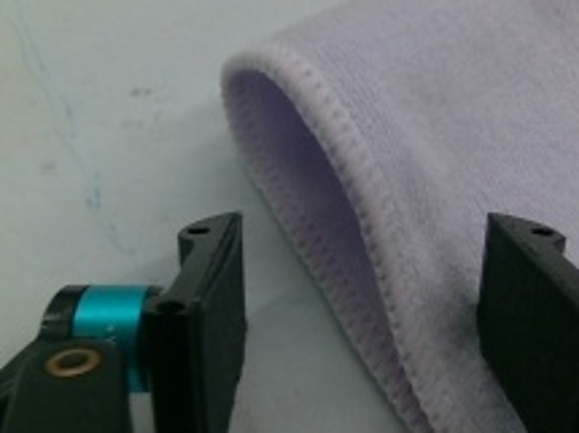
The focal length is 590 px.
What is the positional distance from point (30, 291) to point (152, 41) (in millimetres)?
67

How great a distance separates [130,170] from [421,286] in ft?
0.22

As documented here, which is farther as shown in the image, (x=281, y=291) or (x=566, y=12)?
(x=566, y=12)

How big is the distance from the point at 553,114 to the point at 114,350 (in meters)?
0.10

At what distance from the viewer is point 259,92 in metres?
0.10

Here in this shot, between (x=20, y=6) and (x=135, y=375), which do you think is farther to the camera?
(x=20, y=6)

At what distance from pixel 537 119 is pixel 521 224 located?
0.04 m

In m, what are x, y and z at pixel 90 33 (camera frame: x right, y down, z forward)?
(-0.048, -0.044, 0.144)

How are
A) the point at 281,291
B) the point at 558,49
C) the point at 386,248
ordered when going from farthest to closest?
the point at 558,49
the point at 281,291
the point at 386,248

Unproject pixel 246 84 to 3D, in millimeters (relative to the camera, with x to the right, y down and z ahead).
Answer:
(-7, -23, 102)

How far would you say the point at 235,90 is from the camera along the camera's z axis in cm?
10.2

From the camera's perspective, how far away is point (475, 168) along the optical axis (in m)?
0.11

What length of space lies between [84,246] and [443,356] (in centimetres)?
7.1

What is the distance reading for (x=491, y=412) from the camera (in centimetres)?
8.4

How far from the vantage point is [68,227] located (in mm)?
117

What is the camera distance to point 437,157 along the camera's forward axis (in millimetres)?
104

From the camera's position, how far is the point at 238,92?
103 mm

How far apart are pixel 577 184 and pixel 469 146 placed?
2.2 centimetres

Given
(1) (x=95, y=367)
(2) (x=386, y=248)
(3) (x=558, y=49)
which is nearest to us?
(1) (x=95, y=367)

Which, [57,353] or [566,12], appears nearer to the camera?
[57,353]

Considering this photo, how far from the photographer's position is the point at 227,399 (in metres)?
0.08

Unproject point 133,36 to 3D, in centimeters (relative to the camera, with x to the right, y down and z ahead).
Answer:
(-3.8, -4.3, 14.4)

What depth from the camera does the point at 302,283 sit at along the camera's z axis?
0.11m
